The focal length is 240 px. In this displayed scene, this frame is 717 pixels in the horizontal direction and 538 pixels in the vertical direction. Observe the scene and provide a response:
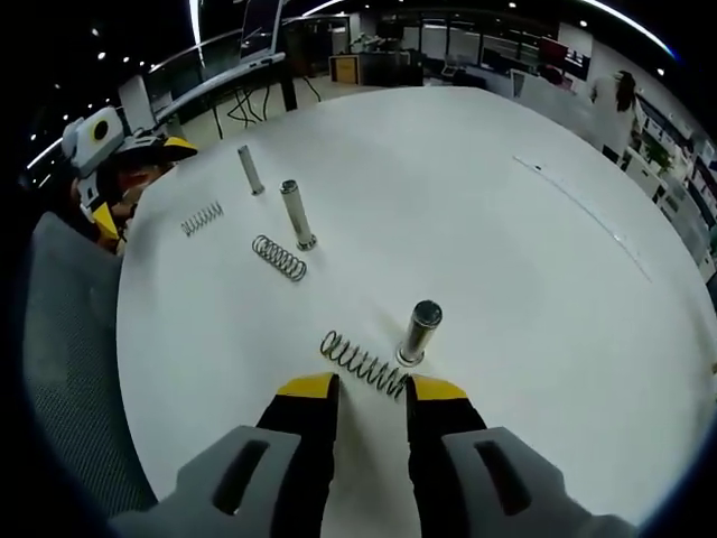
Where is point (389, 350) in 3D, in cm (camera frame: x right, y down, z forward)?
(1.3, 4.6, 13.8)

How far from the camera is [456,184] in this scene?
23.5 centimetres

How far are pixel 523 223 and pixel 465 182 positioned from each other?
0.08 metres

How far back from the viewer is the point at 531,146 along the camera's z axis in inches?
12.96

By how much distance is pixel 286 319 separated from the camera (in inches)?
5.99

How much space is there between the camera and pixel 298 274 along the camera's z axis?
0.569 feet

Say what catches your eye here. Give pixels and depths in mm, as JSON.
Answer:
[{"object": "spring", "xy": [364, 362], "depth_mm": 135}, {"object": "pin", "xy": [417, 330], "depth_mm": 94}]

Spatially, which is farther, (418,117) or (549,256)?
(418,117)

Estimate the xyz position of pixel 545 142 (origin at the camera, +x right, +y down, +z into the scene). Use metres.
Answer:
(0.394, -0.291, 0.355)

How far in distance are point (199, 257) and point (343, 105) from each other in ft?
1.47

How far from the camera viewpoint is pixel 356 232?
0.20 meters

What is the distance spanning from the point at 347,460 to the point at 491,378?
0.321ft

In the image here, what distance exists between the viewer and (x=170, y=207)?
25.3 centimetres

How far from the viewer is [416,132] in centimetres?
32.2

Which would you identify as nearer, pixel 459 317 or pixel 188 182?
pixel 459 317

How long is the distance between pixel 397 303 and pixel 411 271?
28 millimetres

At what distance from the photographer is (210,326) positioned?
0.488ft

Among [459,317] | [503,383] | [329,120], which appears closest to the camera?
[503,383]
